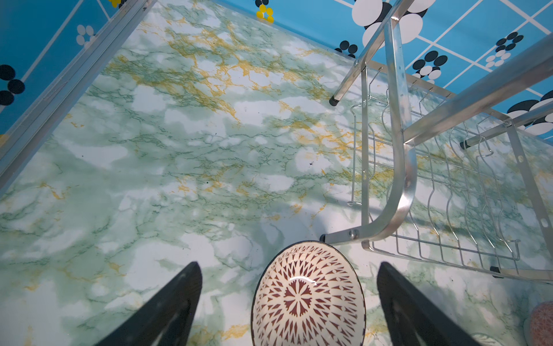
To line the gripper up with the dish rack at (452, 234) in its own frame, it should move 285 millimetres right and 165 millimetres down.
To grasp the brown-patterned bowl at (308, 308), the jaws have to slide right.
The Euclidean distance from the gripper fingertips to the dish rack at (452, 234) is 376 millimetres.
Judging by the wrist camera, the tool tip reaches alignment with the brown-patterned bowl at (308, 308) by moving down.
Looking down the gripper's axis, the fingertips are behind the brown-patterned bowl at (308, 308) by 66 millimetres.
